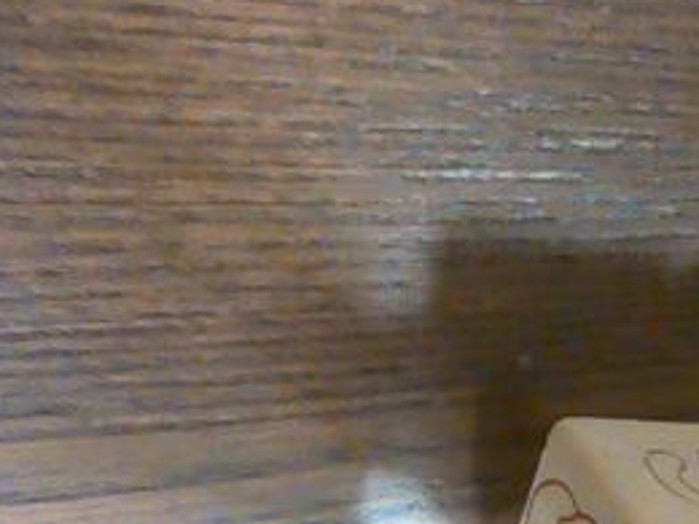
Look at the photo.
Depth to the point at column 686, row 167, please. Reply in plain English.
Looking through the camera, the point at column 686, row 167 is about 9.5 centimeters away.

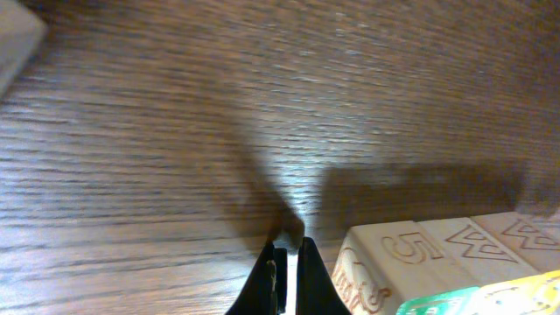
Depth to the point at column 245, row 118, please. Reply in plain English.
Looking through the camera, the point at column 245, row 118 is about 7.2 centimeters away.

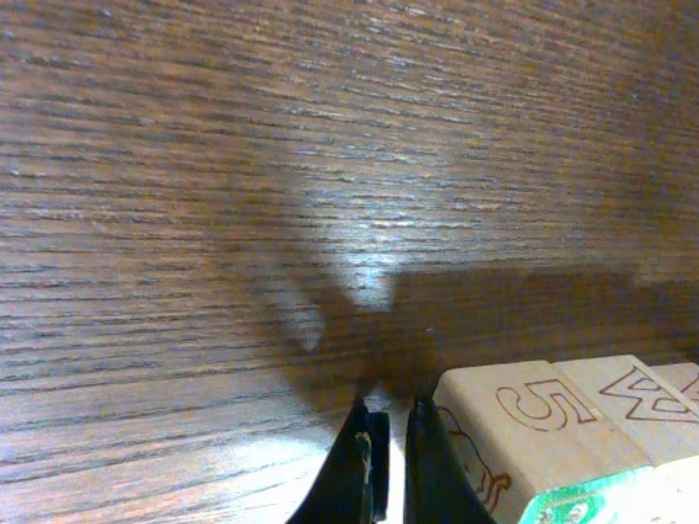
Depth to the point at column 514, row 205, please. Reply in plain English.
Looking through the camera, the point at column 514, row 205 is about 8.4 centimeters away.

